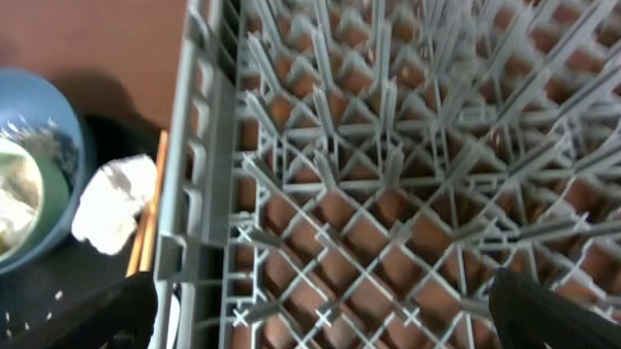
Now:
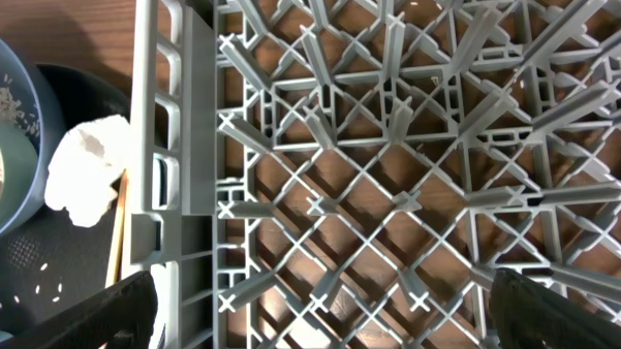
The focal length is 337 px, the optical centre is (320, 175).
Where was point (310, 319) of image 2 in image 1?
[311, 348]
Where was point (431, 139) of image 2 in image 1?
[421, 185]
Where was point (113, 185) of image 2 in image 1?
[135, 217]
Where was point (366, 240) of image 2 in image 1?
[364, 270]
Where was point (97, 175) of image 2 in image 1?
[122, 206]
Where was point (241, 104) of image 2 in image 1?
[256, 149]
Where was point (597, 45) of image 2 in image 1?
[557, 107]
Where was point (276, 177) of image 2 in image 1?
[283, 214]
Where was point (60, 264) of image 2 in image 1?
[75, 292]
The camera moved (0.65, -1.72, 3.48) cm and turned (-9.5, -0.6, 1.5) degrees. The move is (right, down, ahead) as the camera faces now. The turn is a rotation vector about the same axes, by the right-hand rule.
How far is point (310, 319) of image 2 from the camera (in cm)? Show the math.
Match in image 1: (311, 348)
Lens distortion: small
Without the rotation = (311, 348) rotated by (9.5, 0.6, -1.5) degrees = (319, 282)
Shift in y = 282 - 319 = -37 px
Pixels from centre = 282 - 175 = 107 px
Depth = (focal length × move down - pixels from centre × move ahead) / shift = (337 × (-1.72) - 107 × 3.48) / (-37) = (-579.64 - 372.36) / (-37) = -952 / (-37) = 25.7 cm
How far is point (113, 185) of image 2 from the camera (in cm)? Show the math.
Match in image 1: (135, 217)
Lens distortion: small
Without the rotation = (135, 217) rotated by (9.5, 0.6, -1.5) degrees = (141, 166)
Shift in x = 141 - 113 = 28 px
Pixels from centre = 141 - 320 = -179 px
Depth = (focal length × move right - pixels from centre × move ahead) / shift = (337 × 0.65 - (-179) × 3.48) / 28 = (219.05 - (-622.92)) / 28 = 841.97 / 28 = 30.1 cm
